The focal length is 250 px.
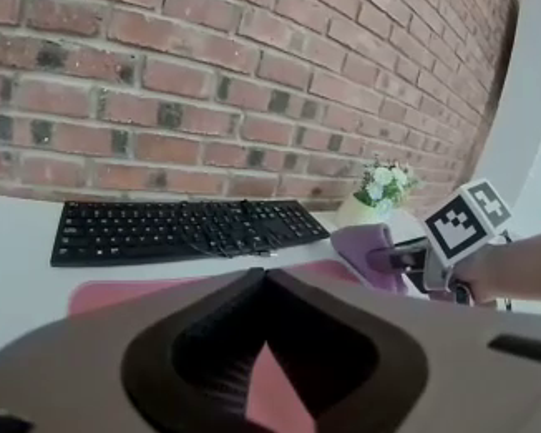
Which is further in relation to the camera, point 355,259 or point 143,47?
point 355,259

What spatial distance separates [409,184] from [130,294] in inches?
21.33

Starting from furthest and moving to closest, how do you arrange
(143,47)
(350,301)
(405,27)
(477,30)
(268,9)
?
(477,30)
(405,27)
(268,9)
(143,47)
(350,301)

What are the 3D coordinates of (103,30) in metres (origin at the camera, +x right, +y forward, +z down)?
(-0.231, 0.237, -0.238)

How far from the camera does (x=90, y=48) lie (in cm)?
24.3

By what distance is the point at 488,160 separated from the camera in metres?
0.94

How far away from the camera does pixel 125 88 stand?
299 mm

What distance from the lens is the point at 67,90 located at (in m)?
0.26

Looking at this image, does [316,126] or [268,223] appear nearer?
[268,223]

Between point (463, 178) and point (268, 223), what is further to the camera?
point (463, 178)

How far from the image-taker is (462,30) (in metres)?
0.57

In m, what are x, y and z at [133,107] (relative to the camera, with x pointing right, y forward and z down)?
(-0.207, 0.319, -0.155)

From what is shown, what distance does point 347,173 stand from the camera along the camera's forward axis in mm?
634

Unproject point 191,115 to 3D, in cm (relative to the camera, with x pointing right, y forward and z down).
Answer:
(-12.9, 36.9, -15.9)

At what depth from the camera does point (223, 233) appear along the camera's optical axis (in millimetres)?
386

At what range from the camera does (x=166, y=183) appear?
418 millimetres

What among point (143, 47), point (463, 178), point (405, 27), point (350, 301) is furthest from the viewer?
point (463, 178)

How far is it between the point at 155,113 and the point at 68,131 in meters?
0.14

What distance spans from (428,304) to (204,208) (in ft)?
1.29

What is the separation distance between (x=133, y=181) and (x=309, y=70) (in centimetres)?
38.1

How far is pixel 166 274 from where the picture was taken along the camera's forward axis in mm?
310

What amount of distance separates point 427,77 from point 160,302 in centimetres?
83.8

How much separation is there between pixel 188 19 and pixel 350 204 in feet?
1.56
